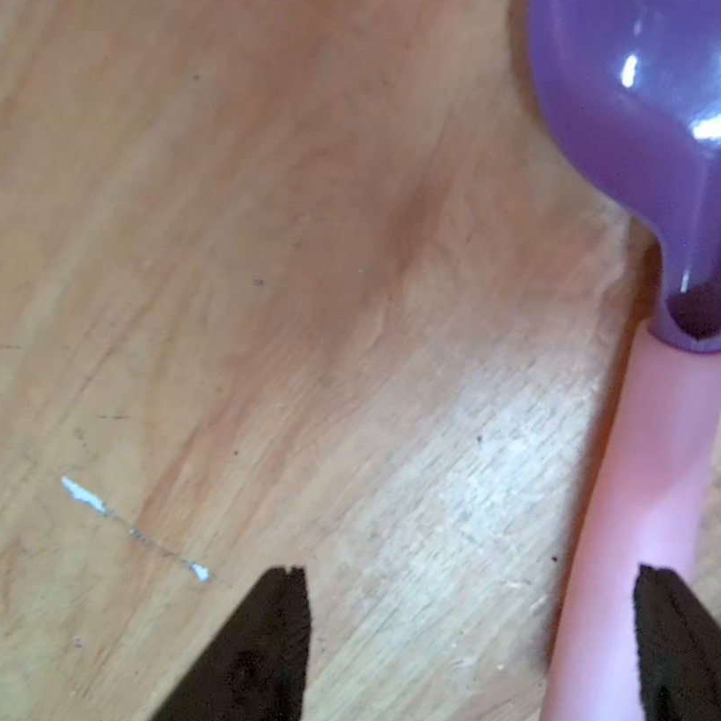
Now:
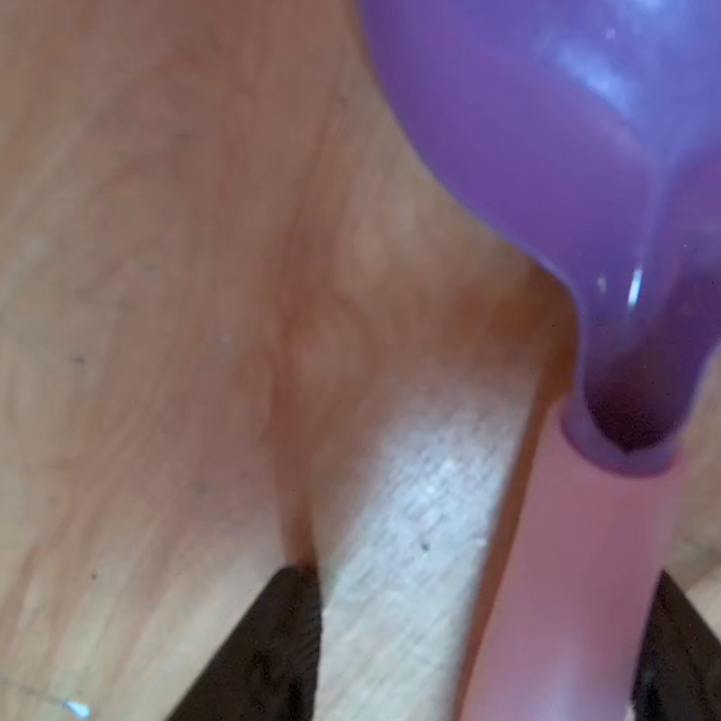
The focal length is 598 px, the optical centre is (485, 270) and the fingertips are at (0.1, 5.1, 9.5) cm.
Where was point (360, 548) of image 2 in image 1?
[433, 437]
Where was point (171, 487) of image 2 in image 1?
[305, 382]
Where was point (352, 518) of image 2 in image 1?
[430, 412]
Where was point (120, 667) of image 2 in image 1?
[239, 534]
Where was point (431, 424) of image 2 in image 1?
[491, 342]
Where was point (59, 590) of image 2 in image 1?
[208, 464]
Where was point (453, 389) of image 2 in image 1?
[508, 315]
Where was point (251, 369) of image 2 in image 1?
[374, 294]
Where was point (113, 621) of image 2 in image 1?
[242, 492]
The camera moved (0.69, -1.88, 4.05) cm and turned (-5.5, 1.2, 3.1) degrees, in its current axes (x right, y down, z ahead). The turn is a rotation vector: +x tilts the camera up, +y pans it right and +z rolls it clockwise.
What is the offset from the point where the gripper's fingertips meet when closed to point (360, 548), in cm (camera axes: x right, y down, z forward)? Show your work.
Same point in image 1: (433, 437)
Lens distortion: small
Without the rotation = (433, 437) rotated by (5.5, -1.2, -3.1) degrees = (429, 380)
Parallax in y = 380 − 548 = -168 px
Pixels from centre = 380 − 270 = 110 px
Depth = (focal length × move down − pixels from centre × move ahead) / parallax = (598 × (-1.88) − 110 × 4.05) / (-168) = (-1124.24 − 445.5) / (-168) = -1569.74 / (-168) = 9.3 cm
Right of the camera ≈ -2.0 cm
Down from the camera ≈ 4.1 cm
From the fingertips = (right, down, depth) − fingertips = (-2.0, 4.1, 9.3) − (0.1, 5.1, 9.5) = (-2.1, -1.0, -0.2) cm
Is that point where the fingertips would close? maybe
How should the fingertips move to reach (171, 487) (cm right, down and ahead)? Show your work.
Same point in image 1: (305, 382)
Lens distortion: small
Without the rotation = (305, 382) rotated by (5.5, -1.2, -3.1) degrees = (299, 334)
Parallax in y = 334 − 487 = -153 px
Pixels from centre = 334 − 270 = 64 px
Depth = (focal length × move down − pixels from centre × move ahead) / parallax = (598 × (-1.88) − 64 × 4.05) / (-153) = (-1124.24 − 259.2) / (-153) = -1383.44 / (-153) = 9.0 cm
Right of the camera ≈ -4.7 cm
Down from the camera ≈ 3.1 cm
From the fingertips = (right, down, depth) − fingertips = (-4.7, 3.1, 9.0) − (0.1, 5.1, 9.5) = (-4.8, -2.0, -0.5) cm
Is that point where the fingertips would close? no
